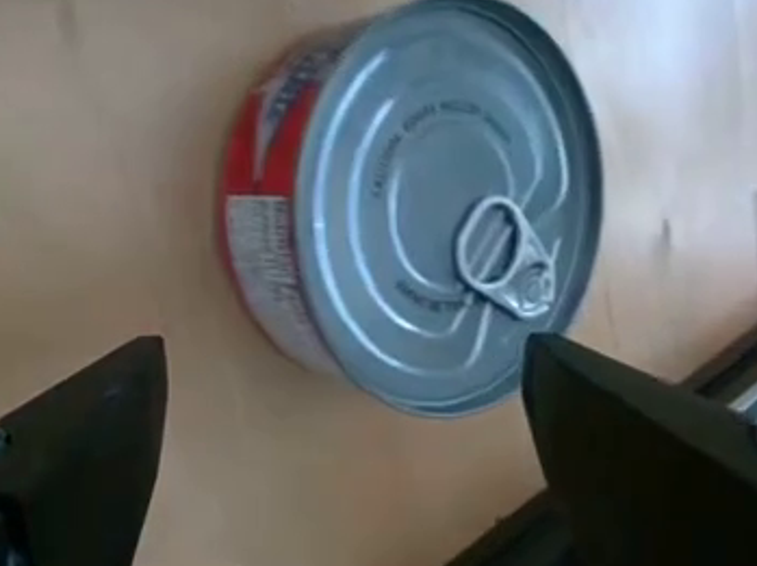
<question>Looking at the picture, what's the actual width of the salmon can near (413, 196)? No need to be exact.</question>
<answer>Just about 9 centimetres.</answer>
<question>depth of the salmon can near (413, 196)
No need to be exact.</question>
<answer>The salmon can near (413, 196) sits about 14 centimetres away.</answer>
